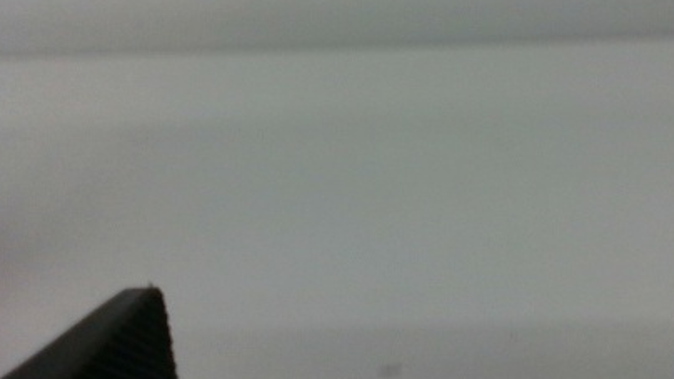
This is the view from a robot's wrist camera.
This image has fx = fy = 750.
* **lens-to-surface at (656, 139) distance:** 452 millimetres
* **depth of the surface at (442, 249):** 390 millimetres
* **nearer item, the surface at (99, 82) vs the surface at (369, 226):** the surface at (369, 226)
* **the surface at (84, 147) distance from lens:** 511 millimetres
